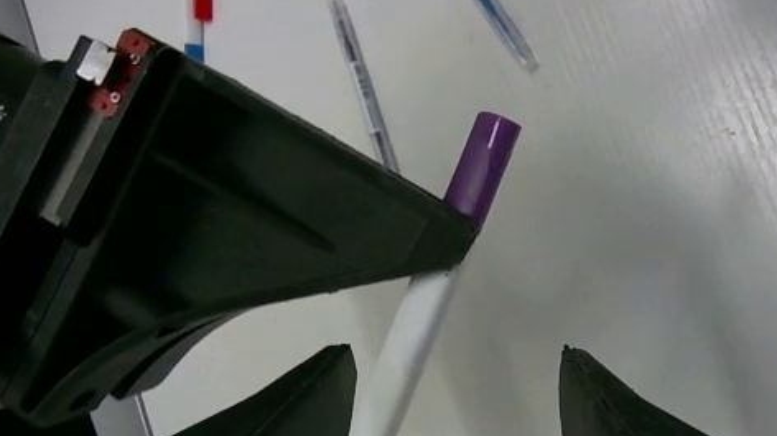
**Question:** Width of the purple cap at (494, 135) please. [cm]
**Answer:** 1.2 centimeters

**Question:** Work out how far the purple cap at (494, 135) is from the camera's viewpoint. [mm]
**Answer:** 165 millimeters

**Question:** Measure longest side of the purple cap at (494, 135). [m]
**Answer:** 0.026 meters

